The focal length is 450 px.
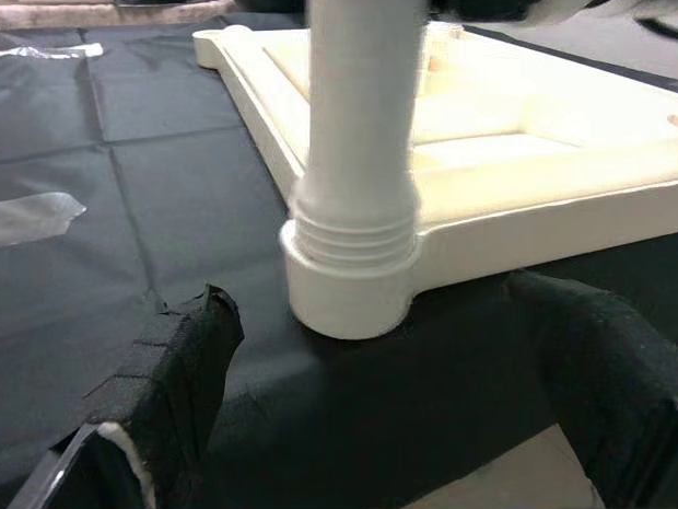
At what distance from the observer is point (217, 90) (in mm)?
479

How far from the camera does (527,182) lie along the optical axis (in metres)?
0.183

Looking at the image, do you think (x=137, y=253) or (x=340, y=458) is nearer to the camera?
(x=340, y=458)

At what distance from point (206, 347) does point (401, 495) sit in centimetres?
18.3

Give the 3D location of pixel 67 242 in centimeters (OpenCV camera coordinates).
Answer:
(-15.0, -0.7, 24.6)

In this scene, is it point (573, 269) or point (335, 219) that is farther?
point (573, 269)

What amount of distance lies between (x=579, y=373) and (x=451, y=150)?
0.306 metres

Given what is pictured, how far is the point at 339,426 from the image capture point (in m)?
0.187

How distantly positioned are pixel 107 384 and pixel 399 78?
4.26 inches

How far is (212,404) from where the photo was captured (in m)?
0.089

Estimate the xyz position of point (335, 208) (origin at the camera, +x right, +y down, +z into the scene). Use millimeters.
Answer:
(-1, -16, 152)

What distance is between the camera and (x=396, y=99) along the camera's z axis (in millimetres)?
133

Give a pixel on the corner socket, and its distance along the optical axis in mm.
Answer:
(350,285), 166 mm

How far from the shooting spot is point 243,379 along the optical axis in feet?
0.568

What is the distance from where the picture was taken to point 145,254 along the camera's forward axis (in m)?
0.238

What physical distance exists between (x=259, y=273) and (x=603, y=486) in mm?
180

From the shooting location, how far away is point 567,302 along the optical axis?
0.270 ft
